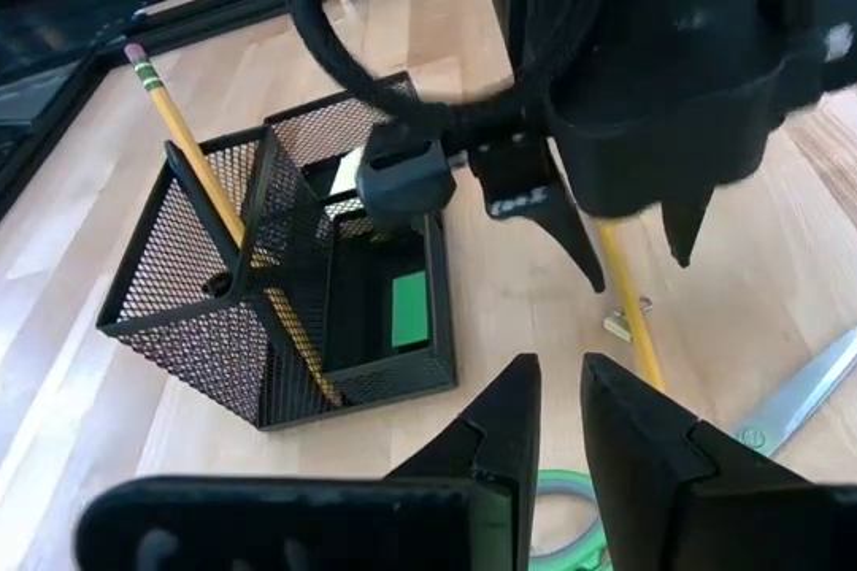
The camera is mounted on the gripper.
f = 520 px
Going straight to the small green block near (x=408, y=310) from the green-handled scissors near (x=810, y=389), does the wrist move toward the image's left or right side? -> left
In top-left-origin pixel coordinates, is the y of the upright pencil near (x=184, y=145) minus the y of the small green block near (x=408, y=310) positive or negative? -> negative
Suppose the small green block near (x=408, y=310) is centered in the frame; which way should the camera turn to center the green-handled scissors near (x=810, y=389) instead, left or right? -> right
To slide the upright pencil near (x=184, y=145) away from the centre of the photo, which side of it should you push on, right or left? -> right
